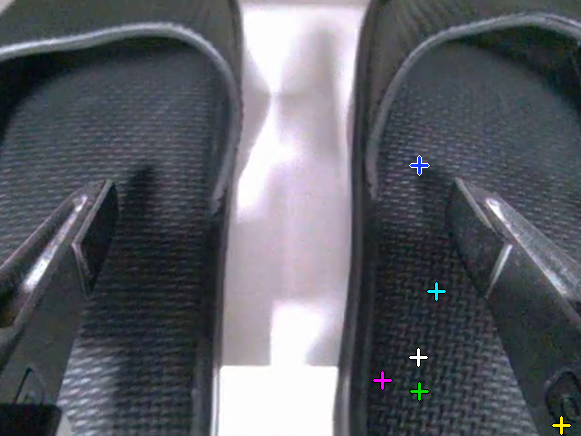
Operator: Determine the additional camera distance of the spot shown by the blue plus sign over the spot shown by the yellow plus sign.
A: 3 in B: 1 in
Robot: A: 3 in
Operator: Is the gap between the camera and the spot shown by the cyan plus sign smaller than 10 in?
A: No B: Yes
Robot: B: Yes
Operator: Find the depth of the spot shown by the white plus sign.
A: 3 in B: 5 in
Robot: B: 5 in
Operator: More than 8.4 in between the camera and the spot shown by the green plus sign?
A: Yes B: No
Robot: B: No
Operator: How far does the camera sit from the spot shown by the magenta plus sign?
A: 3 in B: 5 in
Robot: B: 5 in
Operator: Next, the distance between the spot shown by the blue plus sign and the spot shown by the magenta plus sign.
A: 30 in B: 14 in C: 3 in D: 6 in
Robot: C: 3 in
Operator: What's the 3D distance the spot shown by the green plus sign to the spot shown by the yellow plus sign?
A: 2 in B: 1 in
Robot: A: 2 in
